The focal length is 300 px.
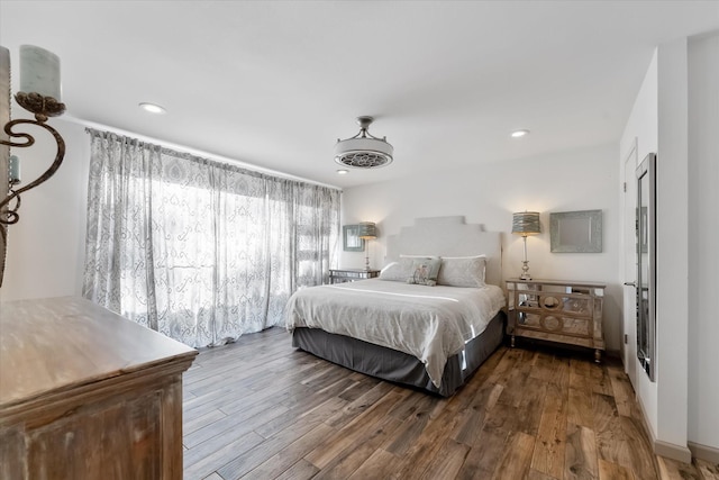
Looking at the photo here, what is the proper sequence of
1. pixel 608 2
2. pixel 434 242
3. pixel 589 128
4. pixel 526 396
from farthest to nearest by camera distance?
pixel 434 242
pixel 589 128
pixel 526 396
pixel 608 2

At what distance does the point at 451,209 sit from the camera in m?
4.44

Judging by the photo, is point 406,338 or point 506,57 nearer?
point 506,57

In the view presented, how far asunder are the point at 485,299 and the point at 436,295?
0.58 m

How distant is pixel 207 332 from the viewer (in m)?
3.60

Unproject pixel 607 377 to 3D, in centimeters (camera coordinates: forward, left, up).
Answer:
(273, -226, -125)

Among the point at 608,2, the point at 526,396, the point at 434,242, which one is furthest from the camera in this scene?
the point at 434,242

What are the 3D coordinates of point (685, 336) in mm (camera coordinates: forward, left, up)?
(1683, -1836, -543)

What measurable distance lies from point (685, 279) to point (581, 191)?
2.12 metres

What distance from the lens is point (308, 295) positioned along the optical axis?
330cm

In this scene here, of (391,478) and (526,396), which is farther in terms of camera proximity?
(526,396)

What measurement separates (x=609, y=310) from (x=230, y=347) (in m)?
4.34

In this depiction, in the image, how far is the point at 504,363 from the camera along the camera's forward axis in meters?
3.07

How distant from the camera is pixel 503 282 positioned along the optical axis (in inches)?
155

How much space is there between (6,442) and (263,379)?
93.7 inches

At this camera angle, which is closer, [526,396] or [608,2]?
[608,2]

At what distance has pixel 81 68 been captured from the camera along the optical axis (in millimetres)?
1939

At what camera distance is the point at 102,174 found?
2.88 meters

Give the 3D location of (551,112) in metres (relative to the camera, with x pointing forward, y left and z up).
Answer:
(2.58, -1.65, 1.09)

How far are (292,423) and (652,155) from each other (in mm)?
2862

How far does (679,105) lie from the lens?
1711 mm

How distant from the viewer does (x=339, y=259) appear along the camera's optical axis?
5.75m

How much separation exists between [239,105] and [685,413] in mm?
3549
